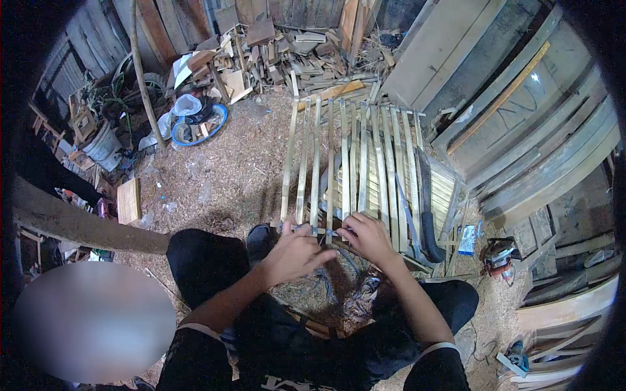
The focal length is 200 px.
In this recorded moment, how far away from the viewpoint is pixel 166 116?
1.02 meters

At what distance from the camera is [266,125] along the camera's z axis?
3.484 ft

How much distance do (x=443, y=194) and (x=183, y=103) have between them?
1.32m

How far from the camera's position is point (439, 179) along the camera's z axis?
557mm

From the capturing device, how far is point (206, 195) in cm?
88.5

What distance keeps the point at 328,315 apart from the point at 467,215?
0.87 meters

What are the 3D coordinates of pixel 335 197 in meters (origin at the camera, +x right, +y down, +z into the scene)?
(0.039, -0.010, 0.532)

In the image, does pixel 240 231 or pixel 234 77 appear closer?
pixel 240 231

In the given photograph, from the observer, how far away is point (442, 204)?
526 mm

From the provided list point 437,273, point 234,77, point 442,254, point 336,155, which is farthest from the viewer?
point 234,77

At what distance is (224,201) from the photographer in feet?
2.88

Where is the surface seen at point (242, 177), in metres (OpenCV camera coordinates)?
(-0.382, -0.117, 0.929)

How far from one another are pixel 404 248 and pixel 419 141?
359 mm

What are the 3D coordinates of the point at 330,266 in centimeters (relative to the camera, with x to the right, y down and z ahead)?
(3.9, 26.6, 78.6)

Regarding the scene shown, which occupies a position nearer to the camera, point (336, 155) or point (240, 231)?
point (336, 155)

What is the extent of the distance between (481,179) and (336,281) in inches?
37.28

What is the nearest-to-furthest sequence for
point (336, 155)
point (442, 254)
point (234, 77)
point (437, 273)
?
point (442, 254)
point (336, 155)
point (437, 273)
point (234, 77)

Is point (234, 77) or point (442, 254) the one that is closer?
point (442, 254)

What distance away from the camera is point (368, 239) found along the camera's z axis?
15.39 inches

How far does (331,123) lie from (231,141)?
67.8cm

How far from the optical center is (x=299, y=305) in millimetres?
739

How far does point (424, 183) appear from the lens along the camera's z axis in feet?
1.73

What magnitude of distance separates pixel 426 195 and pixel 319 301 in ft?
1.88
